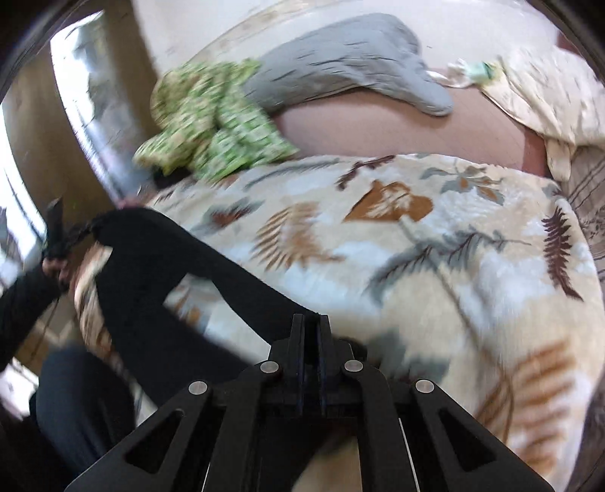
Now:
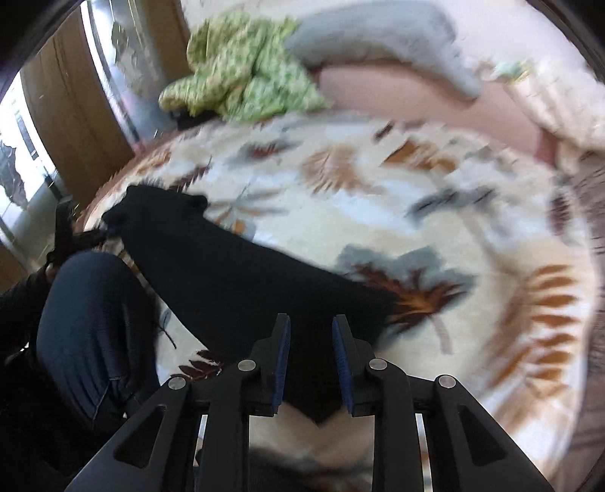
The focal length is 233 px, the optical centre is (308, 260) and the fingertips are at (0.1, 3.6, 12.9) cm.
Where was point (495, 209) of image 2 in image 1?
[477, 263]
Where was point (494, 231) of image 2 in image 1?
[475, 296]
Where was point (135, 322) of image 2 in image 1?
[114, 408]
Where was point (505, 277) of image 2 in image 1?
[483, 364]
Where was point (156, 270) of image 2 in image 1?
[129, 352]
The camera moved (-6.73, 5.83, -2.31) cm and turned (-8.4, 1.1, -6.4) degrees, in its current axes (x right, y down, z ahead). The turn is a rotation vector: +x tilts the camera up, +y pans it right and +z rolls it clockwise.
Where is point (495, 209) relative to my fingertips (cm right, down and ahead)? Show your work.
Same point in image 1: (477, 263)
Lens distortion: too large to triangulate
Depth ~ 21.7 cm
Right of the camera ~ 23.4 cm
Down from the camera ~ -6.4 cm
Offset = (right, down, depth) - fingertips = (23.4, -6.4, 21.7) - (0.1, 3.6, 12.9) = (23.3, -10.0, 8.8) cm
Would closing now pinch that exact spot? no
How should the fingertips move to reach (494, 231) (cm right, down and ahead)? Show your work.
Same point in image 1: (475, 296)
Lens distortion: too large to triangulate
Depth ~ 20.5 cm
Right of the camera ~ 21.6 cm
Down from the camera ~ -3.4 cm
Offset = (right, down, depth) - fingertips = (21.6, -3.4, 20.5) - (0.1, 3.6, 12.9) = (21.5, -7.0, 7.6) cm
Would closing now pinch that exact spot? no
